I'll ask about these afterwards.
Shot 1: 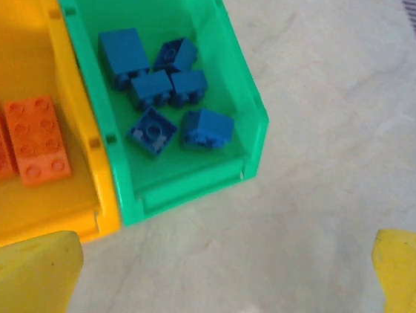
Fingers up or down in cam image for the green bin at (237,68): up
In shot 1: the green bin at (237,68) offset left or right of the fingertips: right: 1.0 cm
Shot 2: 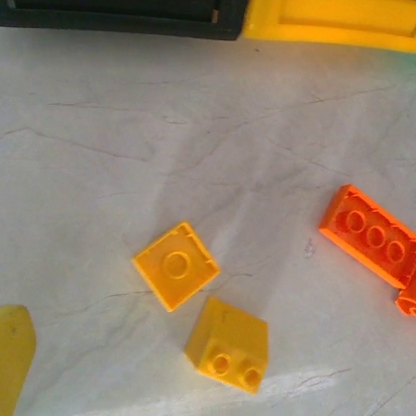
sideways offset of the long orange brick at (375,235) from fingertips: right: 8.7 cm
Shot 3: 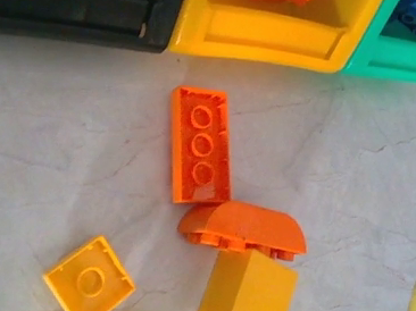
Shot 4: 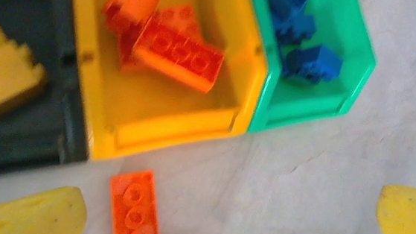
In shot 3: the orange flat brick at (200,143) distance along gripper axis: 15.4 cm
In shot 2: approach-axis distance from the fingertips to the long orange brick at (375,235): 12.7 cm
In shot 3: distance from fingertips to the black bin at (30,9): 15.3 cm
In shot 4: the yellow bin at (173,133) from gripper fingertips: 12.9 cm
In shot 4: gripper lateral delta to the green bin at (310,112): right: 7.8 cm
